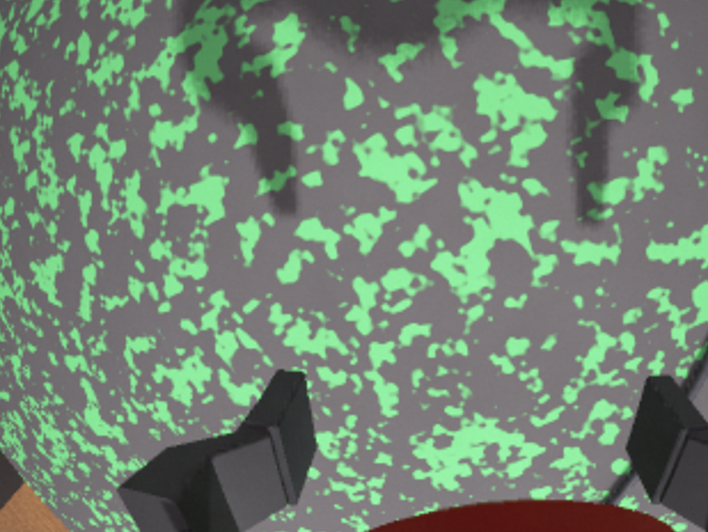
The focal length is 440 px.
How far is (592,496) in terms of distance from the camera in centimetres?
15.3

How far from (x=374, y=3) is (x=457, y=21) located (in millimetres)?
26

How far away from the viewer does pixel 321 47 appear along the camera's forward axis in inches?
4.98

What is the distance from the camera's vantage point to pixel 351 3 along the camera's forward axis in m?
0.121

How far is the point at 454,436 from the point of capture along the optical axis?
0.513 feet

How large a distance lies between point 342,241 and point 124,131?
0.313ft

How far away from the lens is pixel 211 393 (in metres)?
0.173

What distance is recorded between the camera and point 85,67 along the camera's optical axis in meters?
0.144

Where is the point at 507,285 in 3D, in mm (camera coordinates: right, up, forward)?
(49, -6, 136)

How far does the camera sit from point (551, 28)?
4.34 inches

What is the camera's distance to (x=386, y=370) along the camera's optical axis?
0.153m

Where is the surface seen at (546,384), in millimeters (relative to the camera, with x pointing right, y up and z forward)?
(68, -42, 143)

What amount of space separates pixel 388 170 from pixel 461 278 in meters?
0.042

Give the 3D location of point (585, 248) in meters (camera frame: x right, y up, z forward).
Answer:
(0.073, 0.007, 0.127)

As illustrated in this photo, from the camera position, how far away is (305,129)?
135 mm

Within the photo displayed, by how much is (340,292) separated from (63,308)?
0.140 m
